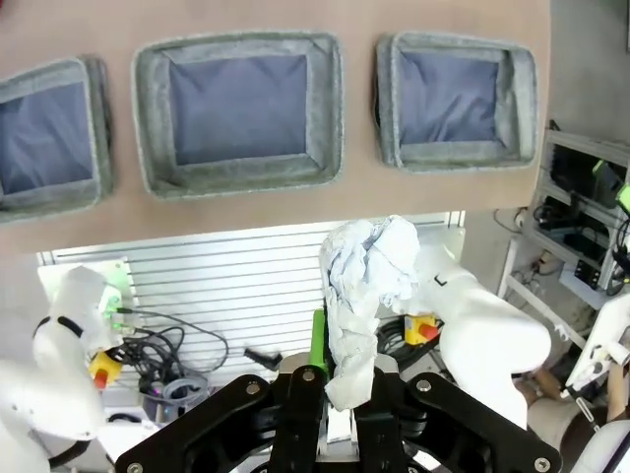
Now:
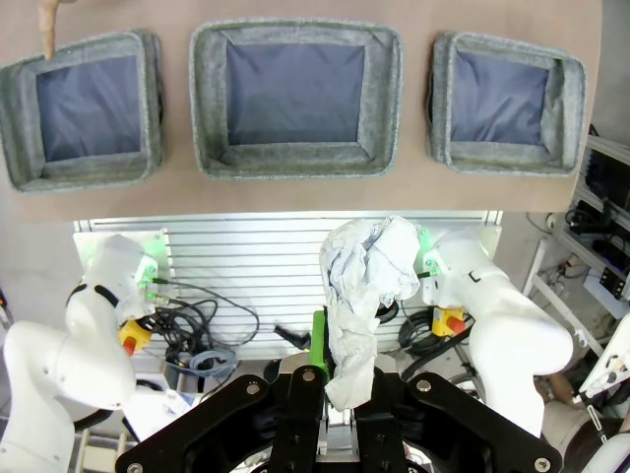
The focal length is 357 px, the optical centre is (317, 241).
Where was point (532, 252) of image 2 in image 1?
[503, 254]
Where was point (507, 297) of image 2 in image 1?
[476, 297]
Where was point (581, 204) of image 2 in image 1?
[548, 200]
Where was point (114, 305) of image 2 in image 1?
[79, 336]
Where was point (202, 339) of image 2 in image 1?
[172, 368]
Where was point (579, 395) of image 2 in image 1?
[566, 389]
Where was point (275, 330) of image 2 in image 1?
[245, 353]
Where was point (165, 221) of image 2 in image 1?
[125, 249]
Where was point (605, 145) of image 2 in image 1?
[568, 138]
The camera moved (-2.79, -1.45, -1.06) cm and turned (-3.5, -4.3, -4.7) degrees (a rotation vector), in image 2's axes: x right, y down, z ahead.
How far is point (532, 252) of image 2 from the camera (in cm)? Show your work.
Same point in image 1: (503, 254)
Lens distortion: too large to triangulate
Estimated depth: about 190.8 cm
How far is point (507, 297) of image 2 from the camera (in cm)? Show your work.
Same point in image 1: (476, 297)
Lens distortion: too large to triangulate
Estimated depth: about 63.1 cm
